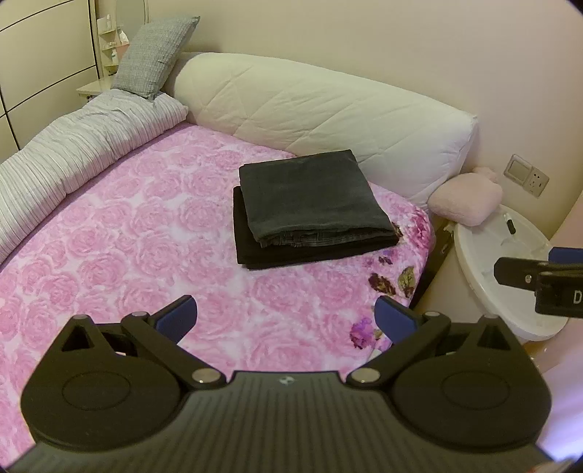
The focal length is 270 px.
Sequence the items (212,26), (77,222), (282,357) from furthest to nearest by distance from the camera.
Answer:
(212,26) > (77,222) > (282,357)

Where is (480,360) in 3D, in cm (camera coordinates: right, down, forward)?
(5.5, 3.6, 5.7)

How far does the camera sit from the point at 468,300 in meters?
0.591

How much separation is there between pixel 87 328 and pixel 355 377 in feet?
0.287

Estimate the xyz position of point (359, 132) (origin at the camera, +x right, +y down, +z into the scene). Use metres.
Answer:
(0.209, -0.301, 0.733)

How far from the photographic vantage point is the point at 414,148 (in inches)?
27.17

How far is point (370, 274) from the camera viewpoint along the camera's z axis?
545 mm

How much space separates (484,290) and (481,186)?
0.340 m

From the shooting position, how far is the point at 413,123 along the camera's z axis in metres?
0.668

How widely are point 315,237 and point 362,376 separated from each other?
50.3 centimetres

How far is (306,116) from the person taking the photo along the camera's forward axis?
78.0cm

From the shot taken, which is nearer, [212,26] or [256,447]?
[256,447]

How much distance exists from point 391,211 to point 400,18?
24.94 inches

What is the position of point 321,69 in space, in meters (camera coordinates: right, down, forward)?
(0.108, -0.540, 0.761)

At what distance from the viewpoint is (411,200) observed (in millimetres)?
768

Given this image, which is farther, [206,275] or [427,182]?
[427,182]

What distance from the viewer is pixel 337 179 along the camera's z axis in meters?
0.658

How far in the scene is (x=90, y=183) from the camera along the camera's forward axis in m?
0.731

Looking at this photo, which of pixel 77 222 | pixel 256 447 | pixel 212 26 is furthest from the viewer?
pixel 212 26

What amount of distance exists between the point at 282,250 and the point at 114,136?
2.353 ft

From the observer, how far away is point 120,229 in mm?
597

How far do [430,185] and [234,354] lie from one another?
2.304ft

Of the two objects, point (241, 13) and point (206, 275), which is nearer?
point (206, 275)
